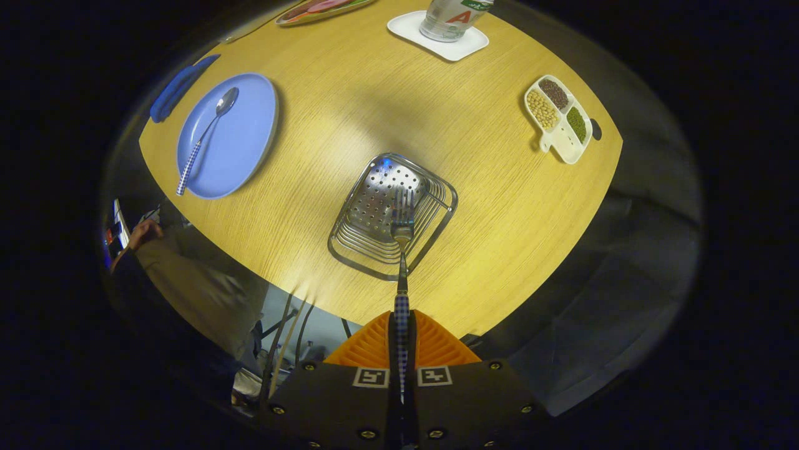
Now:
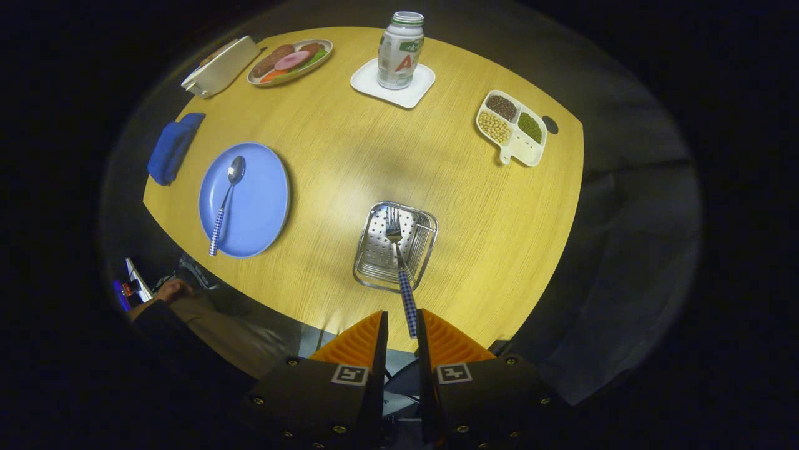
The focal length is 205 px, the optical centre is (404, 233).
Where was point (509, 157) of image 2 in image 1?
[548, 146]
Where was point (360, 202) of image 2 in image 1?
[360, 150]
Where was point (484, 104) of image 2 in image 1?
[537, 83]
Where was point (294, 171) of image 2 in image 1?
[289, 103]
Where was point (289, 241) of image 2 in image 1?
[265, 184]
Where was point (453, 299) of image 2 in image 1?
[440, 284]
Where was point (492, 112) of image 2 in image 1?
[543, 94]
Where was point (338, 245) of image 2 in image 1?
[321, 197]
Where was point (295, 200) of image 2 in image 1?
[281, 136]
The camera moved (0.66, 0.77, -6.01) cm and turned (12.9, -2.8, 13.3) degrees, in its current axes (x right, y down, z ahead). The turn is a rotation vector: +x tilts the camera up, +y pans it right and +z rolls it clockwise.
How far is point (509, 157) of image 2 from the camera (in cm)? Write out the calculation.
Match in image 1: (548, 146)
Lens distortion: too large to triangulate
Depth ≈ 31.5 cm
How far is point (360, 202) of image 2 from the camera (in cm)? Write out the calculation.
Match in image 1: (360, 150)
Lens distortion: too large to triangulate
Depth ≈ 30.1 cm
